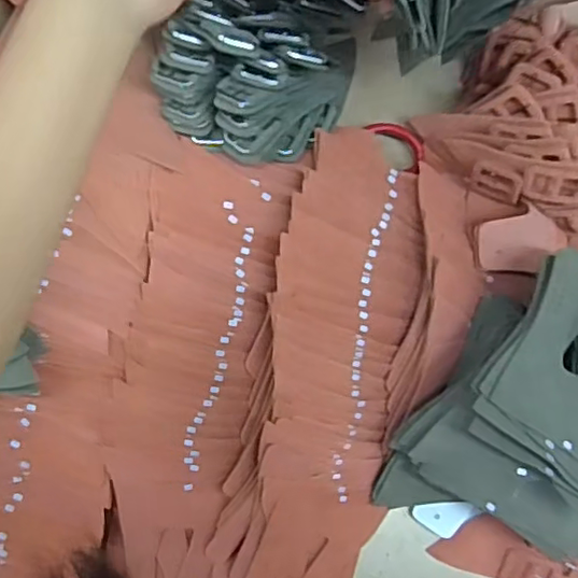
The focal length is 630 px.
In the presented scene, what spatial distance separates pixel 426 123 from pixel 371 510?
38.2 centimetres

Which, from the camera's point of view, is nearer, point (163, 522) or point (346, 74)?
point (163, 522)

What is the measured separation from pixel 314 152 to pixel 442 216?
0.446 ft

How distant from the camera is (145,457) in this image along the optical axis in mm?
566

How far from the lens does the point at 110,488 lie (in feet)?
1.855

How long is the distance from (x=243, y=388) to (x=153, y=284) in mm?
127

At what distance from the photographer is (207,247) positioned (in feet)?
1.926

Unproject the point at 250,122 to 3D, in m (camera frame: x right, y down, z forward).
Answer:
(-0.037, -0.146, 0.588)

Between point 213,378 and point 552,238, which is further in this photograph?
point 552,238

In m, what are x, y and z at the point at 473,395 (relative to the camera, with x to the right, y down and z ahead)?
(0.152, 0.092, 0.551)

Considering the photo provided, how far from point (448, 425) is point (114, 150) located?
15.26 inches

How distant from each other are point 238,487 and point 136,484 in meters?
0.097

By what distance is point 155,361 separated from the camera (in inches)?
22.11

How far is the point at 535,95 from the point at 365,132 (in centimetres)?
15.0

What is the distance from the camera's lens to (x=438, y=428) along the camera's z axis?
57.8 cm

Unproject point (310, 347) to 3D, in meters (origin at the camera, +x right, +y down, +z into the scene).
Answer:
(0.018, 0.053, 0.564)

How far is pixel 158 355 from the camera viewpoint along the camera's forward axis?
1.842 ft

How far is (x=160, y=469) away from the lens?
0.567 metres

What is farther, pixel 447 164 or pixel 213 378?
pixel 447 164

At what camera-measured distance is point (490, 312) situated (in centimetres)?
63.4

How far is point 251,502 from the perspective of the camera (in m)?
0.573
